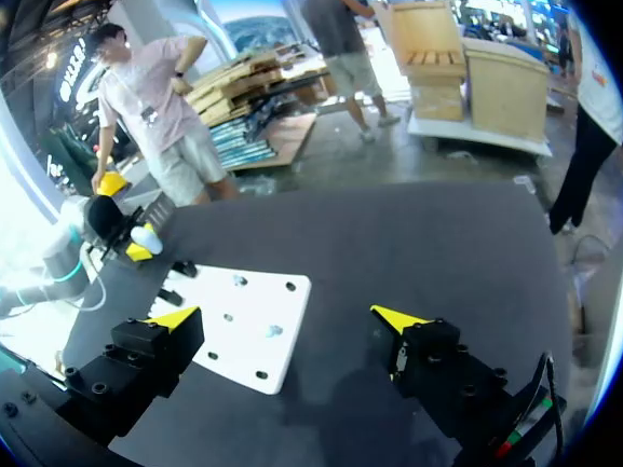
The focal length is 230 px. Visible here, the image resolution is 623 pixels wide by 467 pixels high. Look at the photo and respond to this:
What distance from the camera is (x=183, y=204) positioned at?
1012 mm

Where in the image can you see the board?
(249, 329)

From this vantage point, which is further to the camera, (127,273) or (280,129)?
(280,129)

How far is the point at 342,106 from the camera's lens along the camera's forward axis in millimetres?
2447

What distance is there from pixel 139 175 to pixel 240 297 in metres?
1.560

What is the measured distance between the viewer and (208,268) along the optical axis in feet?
1.202

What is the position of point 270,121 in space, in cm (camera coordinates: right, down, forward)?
(-42.4, -120.6, 221.6)

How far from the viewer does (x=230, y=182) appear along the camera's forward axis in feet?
4.044

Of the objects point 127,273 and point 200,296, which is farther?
point 127,273

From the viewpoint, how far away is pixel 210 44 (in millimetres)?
2323

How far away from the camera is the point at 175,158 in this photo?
3.069ft

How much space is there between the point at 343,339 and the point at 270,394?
0.349ft

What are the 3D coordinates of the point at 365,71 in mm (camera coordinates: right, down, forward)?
(441, -1244, 1409)

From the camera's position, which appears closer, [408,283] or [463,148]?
[408,283]

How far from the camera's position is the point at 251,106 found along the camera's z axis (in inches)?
61.25

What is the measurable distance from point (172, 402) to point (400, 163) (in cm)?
172.4

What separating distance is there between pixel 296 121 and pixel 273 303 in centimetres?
247.7

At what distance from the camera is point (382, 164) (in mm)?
1571
